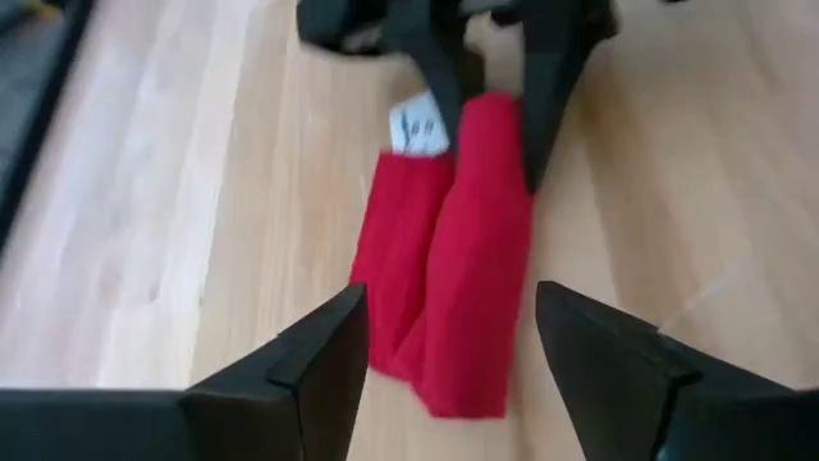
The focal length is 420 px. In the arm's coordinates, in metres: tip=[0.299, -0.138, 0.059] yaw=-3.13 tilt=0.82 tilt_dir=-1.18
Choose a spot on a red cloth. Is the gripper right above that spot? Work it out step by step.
Red cloth: pixel (448, 351)
Going straight down, the gripper lands at: (501, 342)
Offset right in the image ≈ -0.019 m
Offset up in the image ≈ -0.004 m
Image right, in the arm's axes = (cos(yaw), sin(yaw)) = (cos(-3.13), sin(-3.13)) = (-1.000, -0.012)
Image up, in the arm's axes = (-sin(yaw), cos(yaw)) = (0.012, -1.000)
Move = offset right · image right + offset up · image up = -0.019 · (-1.000, -0.012) + (-0.004) · (0.012, -1.000) = (0.019, 0.004) m
New position = tip + move = (0.299, -0.138) + (0.019, 0.004) = (0.318, -0.134) m
Length of the move = √(0.019² + 0.004²) = 0.019 m
Lined up (within 0.02 m)? 0.019 < 0.02, so yes
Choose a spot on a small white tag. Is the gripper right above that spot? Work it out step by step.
Small white tag: pixel (416, 123)
Going straight down, the gripper lands at: (501, 342)
Offset right in the image ≈ -0.039 m
Offset up in the image ≈ 0.124 m
Image right, in the arm's axes = (cos(yaw), sin(yaw)) = (cos(-3.13), sin(-3.13)) = (-1.000, -0.012)
Image up, in the arm's axes = (-sin(yaw), cos(yaw)) = (0.012, -1.000)
Move = offset right · image right + offset up · image up = -0.039 · (-1.000, -0.012) + 0.124 · (0.012, -1.000) = (0.040, -0.124) m
New position = tip + move = (0.299, -0.138) + (0.040, -0.124) = (0.339, -0.262) m
Length of the move = √(0.040² + (-0.124)²) = 0.130 m
Lined up (within 0.02 m)? 0.130 ≥ 0.02, so no
